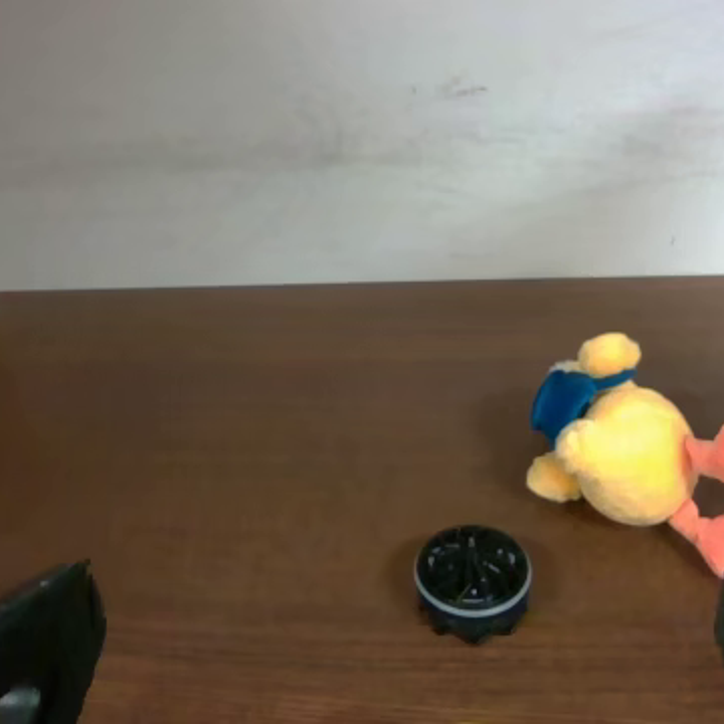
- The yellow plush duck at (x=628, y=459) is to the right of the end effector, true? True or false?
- True.
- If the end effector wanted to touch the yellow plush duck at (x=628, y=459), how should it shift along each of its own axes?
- 10.0 centimetres right / 10.2 centimetres down / 18.3 centimetres forward.
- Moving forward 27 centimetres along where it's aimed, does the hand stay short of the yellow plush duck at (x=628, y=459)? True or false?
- False.
